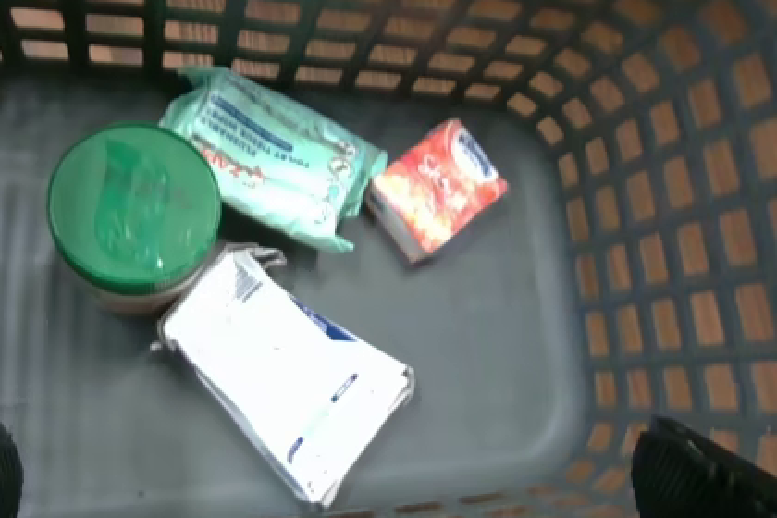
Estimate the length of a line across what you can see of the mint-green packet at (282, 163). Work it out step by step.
Physical size ≈ 11.2 cm
Opposite edges: (170, 107), (362, 203)
Size in the image = sqrt((362 - 170)^2 + (203 - 107)^2) = 215 px
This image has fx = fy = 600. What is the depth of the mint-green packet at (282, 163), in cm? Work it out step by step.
Distance = focal length * physical size / size in the image = 600 * 11.2 / 215 = 31.3 cm
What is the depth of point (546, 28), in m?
0.311
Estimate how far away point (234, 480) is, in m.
0.299
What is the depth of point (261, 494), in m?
0.298
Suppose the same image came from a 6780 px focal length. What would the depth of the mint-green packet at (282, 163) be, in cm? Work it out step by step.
Distance = focal length * physical size / size in the image = 6780 * 11.2 / 215 = 353.2 cm
